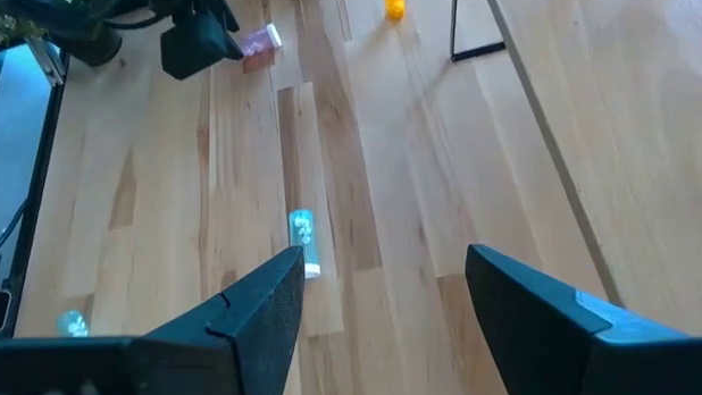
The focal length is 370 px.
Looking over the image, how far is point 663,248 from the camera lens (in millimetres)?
165

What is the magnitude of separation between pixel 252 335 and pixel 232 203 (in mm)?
347

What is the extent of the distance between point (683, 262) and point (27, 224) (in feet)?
1.978

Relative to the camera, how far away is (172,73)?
1.147ft

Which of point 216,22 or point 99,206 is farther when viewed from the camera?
point 99,206

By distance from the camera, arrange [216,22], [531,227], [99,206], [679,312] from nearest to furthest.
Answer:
[679,312], [531,227], [216,22], [99,206]

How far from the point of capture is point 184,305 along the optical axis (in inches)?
14.31

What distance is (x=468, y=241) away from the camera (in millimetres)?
328

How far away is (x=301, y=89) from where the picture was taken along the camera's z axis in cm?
43.1

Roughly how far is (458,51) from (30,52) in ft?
2.058

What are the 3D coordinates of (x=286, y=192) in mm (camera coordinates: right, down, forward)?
(-66, -5, 385)

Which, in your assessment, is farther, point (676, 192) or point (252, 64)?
point (252, 64)

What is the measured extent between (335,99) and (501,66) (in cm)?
18.1

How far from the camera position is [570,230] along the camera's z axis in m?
0.314

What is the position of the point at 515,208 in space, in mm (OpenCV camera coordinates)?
(148, 10, 330)

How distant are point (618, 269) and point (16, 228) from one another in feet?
1.927

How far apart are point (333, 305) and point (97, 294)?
0.844 ft

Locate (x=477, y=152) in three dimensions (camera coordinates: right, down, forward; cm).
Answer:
(12.3, -4.4, 35.7)

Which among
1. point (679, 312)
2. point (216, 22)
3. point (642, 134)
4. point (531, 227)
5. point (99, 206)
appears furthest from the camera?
point (99, 206)

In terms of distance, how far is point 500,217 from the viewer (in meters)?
0.330

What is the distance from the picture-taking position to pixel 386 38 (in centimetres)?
43.3

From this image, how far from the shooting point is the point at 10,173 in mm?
481

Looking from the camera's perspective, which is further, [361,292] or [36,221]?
[36,221]
